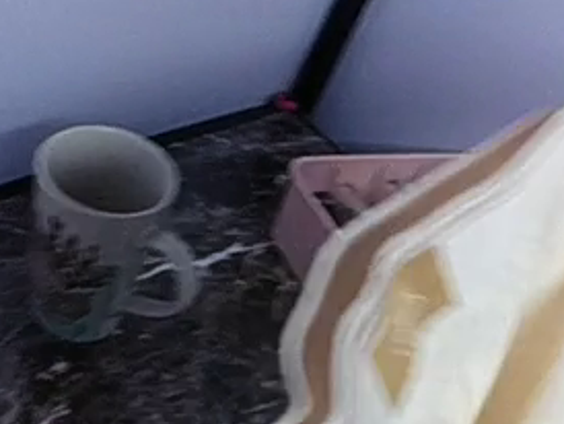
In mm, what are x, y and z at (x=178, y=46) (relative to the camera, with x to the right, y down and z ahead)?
(-97, -156, 646)

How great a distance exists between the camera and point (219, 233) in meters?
0.648

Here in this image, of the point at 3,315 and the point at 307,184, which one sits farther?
the point at 307,184

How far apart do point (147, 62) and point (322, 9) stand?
0.777ft

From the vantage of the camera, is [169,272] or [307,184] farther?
[307,184]

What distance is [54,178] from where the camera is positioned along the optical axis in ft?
1.559

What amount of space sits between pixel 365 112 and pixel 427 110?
9.5 cm

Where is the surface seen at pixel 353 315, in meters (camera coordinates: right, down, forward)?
(0.014, 0.021, 0.142)

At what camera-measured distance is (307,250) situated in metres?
0.642

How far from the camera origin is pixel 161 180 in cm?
48.6

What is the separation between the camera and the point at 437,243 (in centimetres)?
15.9

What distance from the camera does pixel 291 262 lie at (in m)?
0.652

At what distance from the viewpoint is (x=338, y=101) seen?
96.2cm

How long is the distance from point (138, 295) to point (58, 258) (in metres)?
0.105

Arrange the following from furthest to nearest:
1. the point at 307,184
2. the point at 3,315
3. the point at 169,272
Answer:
the point at 307,184
the point at 169,272
the point at 3,315

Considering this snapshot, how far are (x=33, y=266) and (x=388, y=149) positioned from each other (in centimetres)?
56.1

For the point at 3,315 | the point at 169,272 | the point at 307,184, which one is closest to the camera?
the point at 3,315

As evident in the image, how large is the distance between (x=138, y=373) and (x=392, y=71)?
554 millimetres

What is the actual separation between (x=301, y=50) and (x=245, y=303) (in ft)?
1.114

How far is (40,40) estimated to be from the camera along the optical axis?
20.50 inches

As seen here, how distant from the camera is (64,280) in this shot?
1.546 feet

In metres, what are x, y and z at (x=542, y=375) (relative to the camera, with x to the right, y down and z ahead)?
(0.084, 0.051, 0.213)

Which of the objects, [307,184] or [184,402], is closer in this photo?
[184,402]
